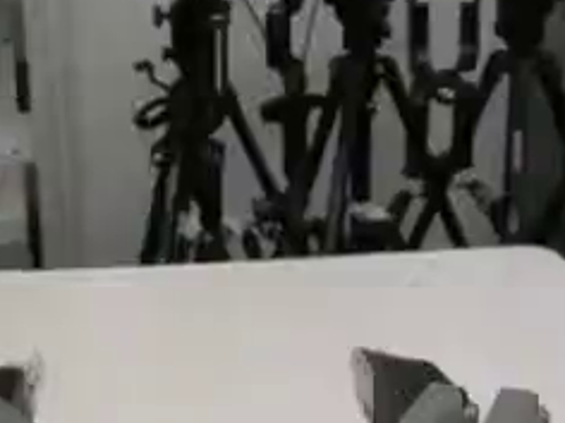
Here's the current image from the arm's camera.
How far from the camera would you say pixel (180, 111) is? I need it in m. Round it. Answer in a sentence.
Measured from the camera, pixel (180, 111) is 1.18m away.

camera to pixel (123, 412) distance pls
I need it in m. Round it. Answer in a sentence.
The image puts pixel (123, 412) at a depth of 0.47m.

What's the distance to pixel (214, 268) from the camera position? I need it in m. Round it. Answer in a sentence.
The distance between the lens and pixel (214, 268) is 0.70m.

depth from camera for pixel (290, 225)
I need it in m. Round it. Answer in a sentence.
The camera sees pixel (290, 225) at a depth of 1.25m.

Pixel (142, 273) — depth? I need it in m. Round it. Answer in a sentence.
Along the camera's viewing axis, pixel (142, 273) is 0.69m out.

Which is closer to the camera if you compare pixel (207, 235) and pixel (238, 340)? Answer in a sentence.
Comparing how far pixel (207, 235) and pixel (238, 340) are from the camera, the nearer is pixel (238, 340).

